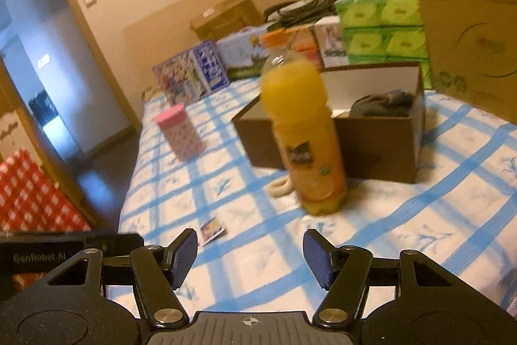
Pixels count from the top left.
Operator: If the wrist turned the camera away from the red checked cloth seen at x=18, y=198, would it be turning right or left?
a: left
b: right
Robot: b: right
Operator: After a left-right mirror of this image, would the part of the brown box seen at x=377, y=147 sit in the right or left half?
a: left
b: right
Robot: a: left
